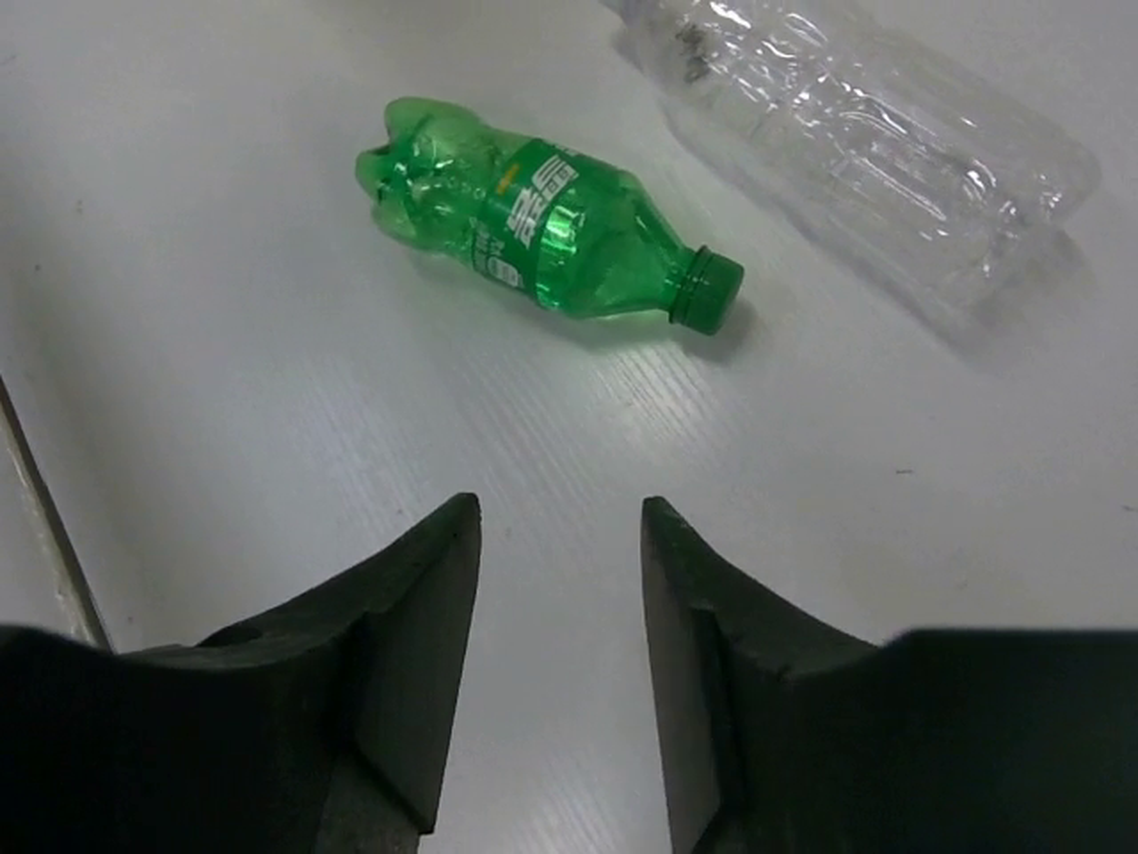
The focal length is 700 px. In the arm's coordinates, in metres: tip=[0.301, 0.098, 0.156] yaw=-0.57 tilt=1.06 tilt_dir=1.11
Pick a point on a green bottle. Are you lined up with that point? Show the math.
Green bottle: pixel (555, 223)
Going straight down, the gripper lands at: (638, 528)
Gap right in the image: about -0.022 m
Gap up in the image: about 0.108 m
Image right, in the arm's axes = (cos(yaw), sin(yaw)) = (cos(-0.57), sin(-0.57)) = (0.842, -0.540)
Image up, in the arm's axes = (-sin(yaw), cos(yaw)) = (0.540, 0.842)
Move = gap right * image right + gap up * image up = -0.022 * (0.842, -0.540) + 0.108 * (0.540, 0.842) = (0.040, 0.103) m
Goal = tip + move = (0.301, 0.098) + (0.040, 0.103) = (0.341, 0.201) m
Length of the move = sqrt(0.040^2 + 0.103^2) = 0.110 m
Lined up (within 0.02 m)? 0.110 >= 0.02, so no
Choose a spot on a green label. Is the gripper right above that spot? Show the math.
Green label: pixel (520, 203)
Going straight down, the gripper lands at: (638, 528)
Gap right in the image: about -0.035 m
Gap up in the image: about 0.117 m
Image right, in the arm's axes = (cos(yaw), sin(yaw)) = (cos(-0.57), sin(-0.57)) = (0.842, -0.540)
Image up, in the arm's axes = (-sin(yaw), cos(yaw)) = (0.540, 0.842)
Move = gap right * image right + gap up * image up = -0.035 * (0.842, -0.540) + 0.117 * (0.540, 0.842) = (0.034, 0.117) m
Goal = tip + move = (0.301, 0.098) + (0.034, 0.117) = (0.335, 0.215) m
Length of the move = sqrt(0.034^2 + 0.117^2) = 0.122 m
Lined up (within 0.02 m)? 0.122 >= 0.02, so no
